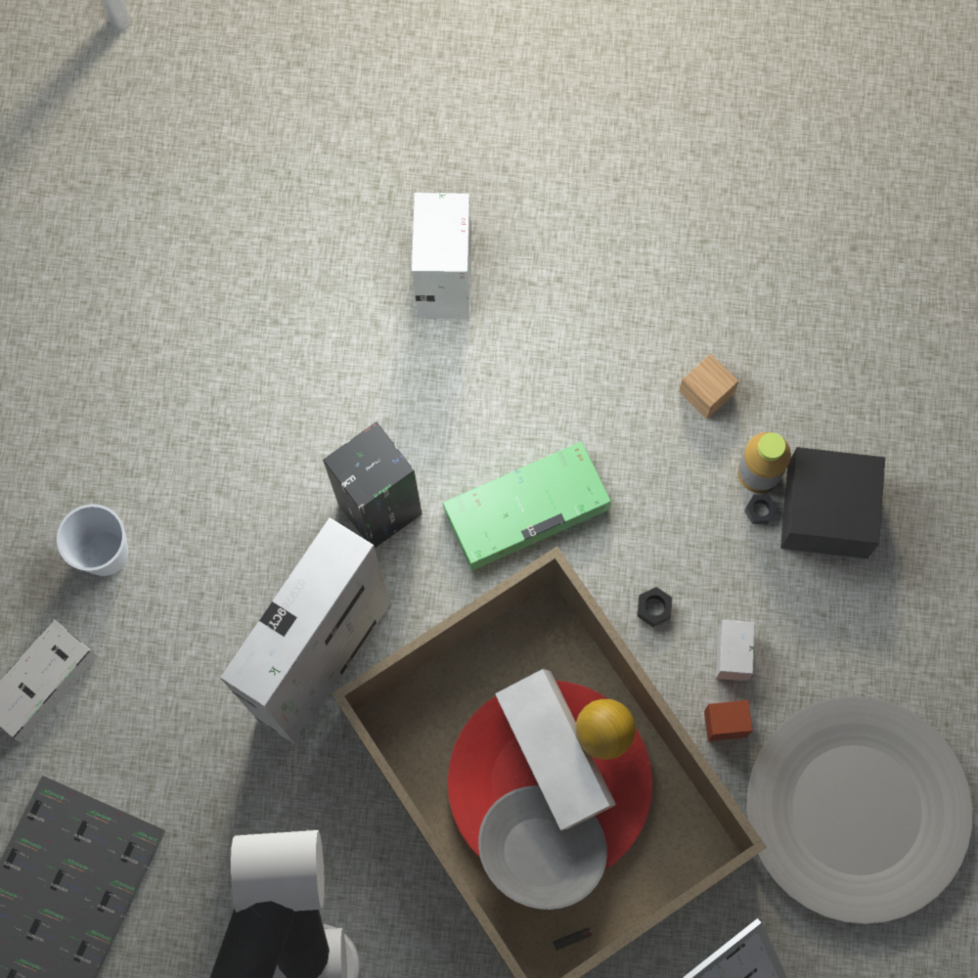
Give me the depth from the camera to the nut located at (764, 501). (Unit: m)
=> 2.2 metres.
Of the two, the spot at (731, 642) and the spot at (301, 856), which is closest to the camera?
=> The spot at (301, 856).
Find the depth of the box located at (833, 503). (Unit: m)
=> 2.2 metres.
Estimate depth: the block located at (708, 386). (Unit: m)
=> 2.2 metres.
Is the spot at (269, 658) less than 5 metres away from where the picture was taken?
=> Yes.
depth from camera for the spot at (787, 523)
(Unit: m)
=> 2.2 metres.
